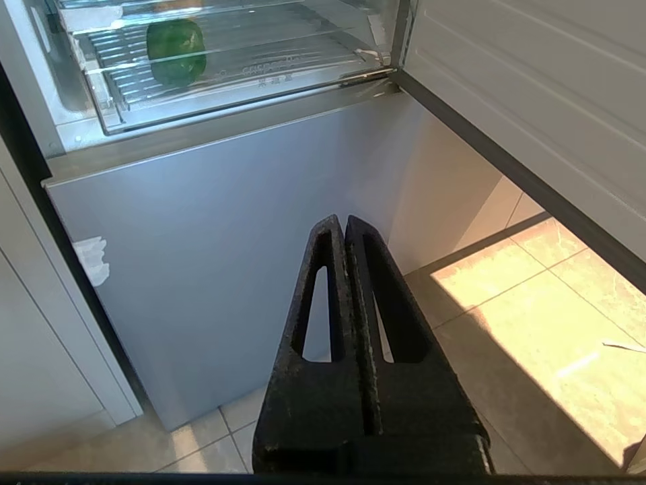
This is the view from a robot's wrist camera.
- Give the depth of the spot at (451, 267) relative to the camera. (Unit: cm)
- Approximately 157 cm.
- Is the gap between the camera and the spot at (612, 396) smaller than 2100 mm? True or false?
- True.
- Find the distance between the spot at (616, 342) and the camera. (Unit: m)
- Approximately 1.42 m.
